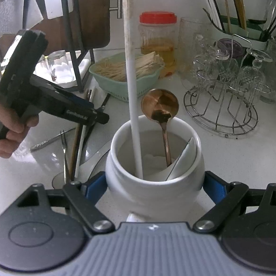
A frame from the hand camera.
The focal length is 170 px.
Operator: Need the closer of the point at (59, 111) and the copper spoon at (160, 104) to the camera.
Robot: copper spoon at (160, 104)
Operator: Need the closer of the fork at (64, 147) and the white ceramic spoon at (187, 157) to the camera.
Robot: white ceramic spoon
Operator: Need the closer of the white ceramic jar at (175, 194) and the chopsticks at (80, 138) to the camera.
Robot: white ceramic jar
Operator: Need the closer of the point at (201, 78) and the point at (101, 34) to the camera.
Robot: point at (201, 78)
